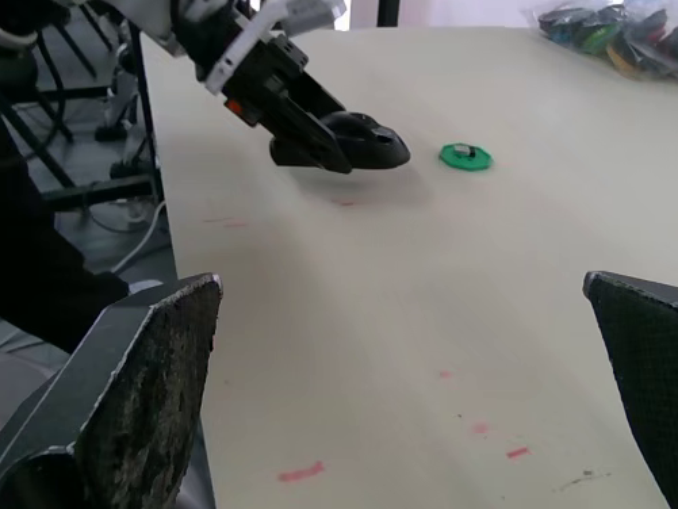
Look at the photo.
Prompt: Given the point at (395, 451) and the point at (441, 206), return the one farther from the camera. Answer in a sentence.
Response: Seen from the camera, of the point at (395, 451) and the point at (441, 206) the further one is the point at (441, 206).

Prompt: Looking at this photo, what's the depth of the point at (214, 488)? Answer in a sentence.
Response: Measured from the camera, the point at (214, 488) is 225 mm away.

Prompt: From where the camera is, is the point at (175, 381) the more distant one compared to the point at (276, 127)?
Response: No.

